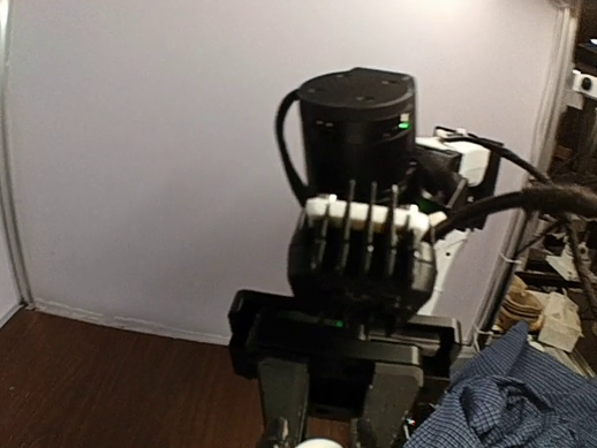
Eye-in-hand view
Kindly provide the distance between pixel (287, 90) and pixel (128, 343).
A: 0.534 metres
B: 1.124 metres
A

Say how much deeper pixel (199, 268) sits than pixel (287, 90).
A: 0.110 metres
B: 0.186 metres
A

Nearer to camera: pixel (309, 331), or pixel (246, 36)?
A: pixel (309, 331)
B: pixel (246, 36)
A

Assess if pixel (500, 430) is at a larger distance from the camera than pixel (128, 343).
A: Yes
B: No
B

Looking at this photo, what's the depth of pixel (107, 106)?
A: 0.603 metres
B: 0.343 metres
A

